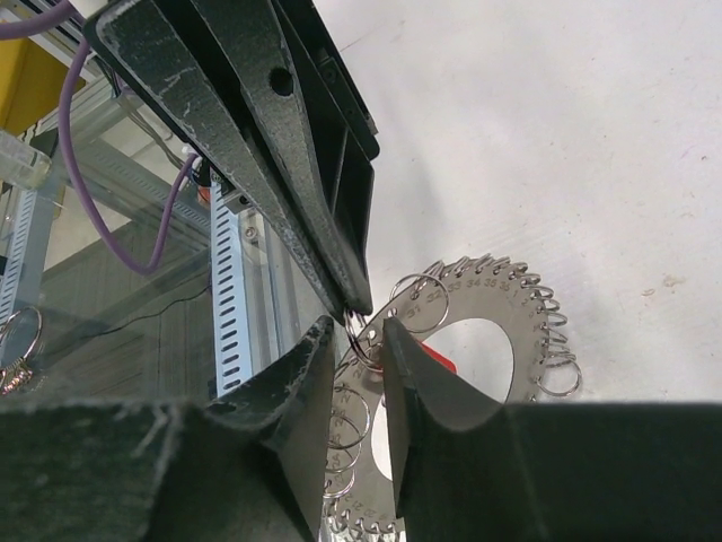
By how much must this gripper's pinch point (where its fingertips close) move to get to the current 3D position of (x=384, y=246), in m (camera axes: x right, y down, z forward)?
(0.018, -0.039, 0.193)

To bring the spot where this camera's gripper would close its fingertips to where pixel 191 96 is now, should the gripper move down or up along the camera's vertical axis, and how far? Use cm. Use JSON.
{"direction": "up", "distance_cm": 7.6}

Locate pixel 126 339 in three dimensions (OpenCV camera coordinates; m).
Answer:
(-0.277, 0.076, 0.512)

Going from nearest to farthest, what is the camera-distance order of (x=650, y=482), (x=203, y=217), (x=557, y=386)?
(x=650, y=482), (x=557, y=386), (x=203, y=217)

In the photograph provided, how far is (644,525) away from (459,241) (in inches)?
11.55

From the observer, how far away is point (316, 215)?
146 millimetres

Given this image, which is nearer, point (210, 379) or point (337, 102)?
point (337, 102)

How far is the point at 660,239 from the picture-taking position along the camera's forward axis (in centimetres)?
25.6

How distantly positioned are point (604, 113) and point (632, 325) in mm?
151

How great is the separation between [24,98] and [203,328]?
2.60 metres

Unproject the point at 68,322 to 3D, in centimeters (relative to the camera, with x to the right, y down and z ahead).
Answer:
(-38.6, 6.3, 57.0)

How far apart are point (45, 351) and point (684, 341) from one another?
663 millimetres

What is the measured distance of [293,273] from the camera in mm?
379

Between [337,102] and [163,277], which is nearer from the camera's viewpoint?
[337,102]

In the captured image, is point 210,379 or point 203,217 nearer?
point 210,379

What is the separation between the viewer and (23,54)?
2345 mm

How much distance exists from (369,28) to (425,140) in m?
0.17

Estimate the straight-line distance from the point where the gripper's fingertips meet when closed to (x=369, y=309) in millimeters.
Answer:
7

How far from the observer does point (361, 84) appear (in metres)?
0.42

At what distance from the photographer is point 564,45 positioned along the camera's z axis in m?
0.34

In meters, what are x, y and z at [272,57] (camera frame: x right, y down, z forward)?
(-0.029, -0.069, 0.139)

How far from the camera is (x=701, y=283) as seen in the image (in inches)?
9.40

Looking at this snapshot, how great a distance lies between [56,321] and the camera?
57.9 cm

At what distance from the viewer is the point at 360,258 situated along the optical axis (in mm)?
165

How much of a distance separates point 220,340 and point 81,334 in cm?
28.3

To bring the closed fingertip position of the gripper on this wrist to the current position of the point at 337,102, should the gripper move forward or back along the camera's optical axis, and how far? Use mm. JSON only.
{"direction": "forward", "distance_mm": 30}

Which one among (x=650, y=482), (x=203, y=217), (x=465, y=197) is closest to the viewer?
(x=650, y=482)
